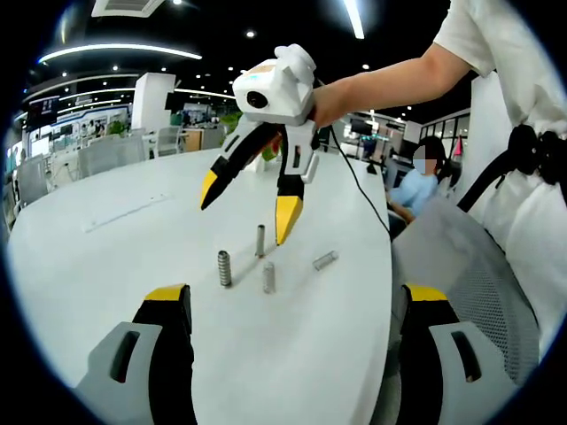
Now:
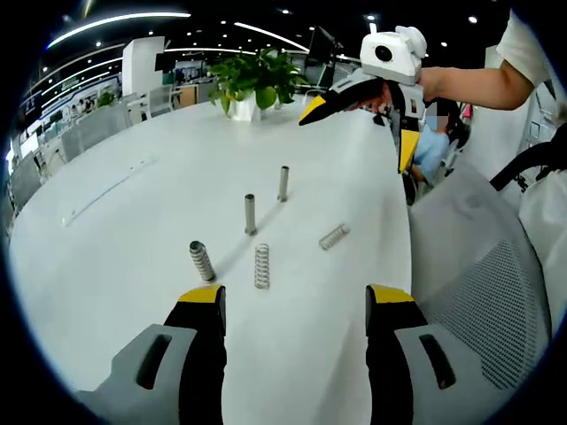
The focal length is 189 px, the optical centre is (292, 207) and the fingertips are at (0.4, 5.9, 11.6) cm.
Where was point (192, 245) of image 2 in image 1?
[221, 253]
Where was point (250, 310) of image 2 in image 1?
[258, 309]
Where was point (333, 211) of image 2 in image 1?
[325, 242]
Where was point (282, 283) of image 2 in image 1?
[284, 293]
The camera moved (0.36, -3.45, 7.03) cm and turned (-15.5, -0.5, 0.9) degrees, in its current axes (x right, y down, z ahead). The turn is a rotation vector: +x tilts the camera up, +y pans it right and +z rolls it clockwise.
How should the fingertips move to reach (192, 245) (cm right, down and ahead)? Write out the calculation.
In image 1: (221, 253)
Lens distortion: significant, but it mostly cancels in the depth
With the camera's turn undone = (221, 253) rotated by (15.5, 0.5, -0.9) degrees = (225, 202)
Shift in y = 202 − 245 = -43 px
Pixels from centre = 202 − 207 = -5 px
Depth = (focal length × move down − pixels from centre × move ahead) / shift = (189 × (-3.45) − (-5) × 7.03) / (-43) = (-652.05 − (-35.15)) / (-43) = -616.9 / (-43) = 14.3 cm
Right of the camera ≈ -8.5 cm
Down from the camera ≈ 3.3 cm
Offset = (right, down, depth) − fingertips = (-8.5, 3.3, 14.3) − (0.4, 5.9, 11.6) = (-8.9, -2.6, 2.7) cm
Between the fingers? no
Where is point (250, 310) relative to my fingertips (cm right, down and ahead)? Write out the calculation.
In image 1: (258, 309)
Lens distortion: significant, but it mostly cancels in the depth
With the camera's turn undone = (258, 309) rotated by (15.5, 0.5, -0.9) degrees = (264, 250)
Shift in y = 250 − 310 = -60 px
Pixels from centre = 250 − 207 = 43 px
Depth = (focal length × move down − pixels from centre × move ahead) / shift = (189 × (-3.45) − 43 × 7.03) / (-60) = (-652.05 − 302.29) / (-60) = -954.34 / (-60) = 15.9 cm
Right of the camera ≈ -4.0 cm
Down from the camera ≈ 10.0 cm
Offset = (right, down, depth) − fingertips = (-4.0, 10.0, 15.9) − (0.4, 5.9, 11.6) = (-4.4, 4.1, 4.3) cm
Between the fingers? no
